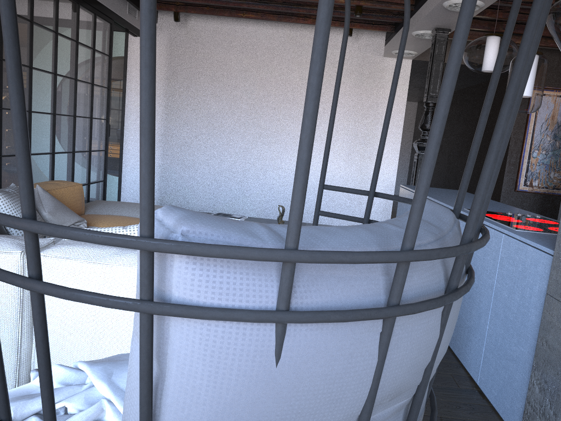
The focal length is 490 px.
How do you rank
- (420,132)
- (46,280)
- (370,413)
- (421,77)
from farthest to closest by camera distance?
(420,132), (421,77), (46,280), (370,413)

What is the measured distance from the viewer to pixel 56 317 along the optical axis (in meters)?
1.89

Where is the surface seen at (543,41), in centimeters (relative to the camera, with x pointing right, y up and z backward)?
(323, 212, -597)

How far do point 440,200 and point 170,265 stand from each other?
11.0 feet

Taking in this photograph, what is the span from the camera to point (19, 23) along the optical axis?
3953mm

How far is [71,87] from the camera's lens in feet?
16.3

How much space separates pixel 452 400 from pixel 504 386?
263mm

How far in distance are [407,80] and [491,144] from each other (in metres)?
6.64

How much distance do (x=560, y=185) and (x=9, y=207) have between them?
6.82 metres

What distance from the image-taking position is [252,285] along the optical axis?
0.43 metres

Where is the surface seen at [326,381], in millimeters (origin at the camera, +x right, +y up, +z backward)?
(44, -161, -466)

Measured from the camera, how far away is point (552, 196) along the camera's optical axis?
6899 mm

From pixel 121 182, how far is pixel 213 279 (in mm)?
7066

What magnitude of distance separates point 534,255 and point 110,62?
529 centimetres

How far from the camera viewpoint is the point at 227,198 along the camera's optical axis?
7.07 metres

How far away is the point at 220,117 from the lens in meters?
6.90

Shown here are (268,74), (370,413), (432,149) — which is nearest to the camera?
(432,149)

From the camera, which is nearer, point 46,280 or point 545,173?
point 46,280

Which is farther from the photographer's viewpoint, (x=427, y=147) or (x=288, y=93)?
(x=288, y=93)

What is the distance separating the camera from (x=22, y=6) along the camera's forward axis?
397 cm

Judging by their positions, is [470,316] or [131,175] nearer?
[470,316]

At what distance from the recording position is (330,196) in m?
7.01

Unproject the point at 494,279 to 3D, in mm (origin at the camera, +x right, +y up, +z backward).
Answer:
(1082, -334, -2457)
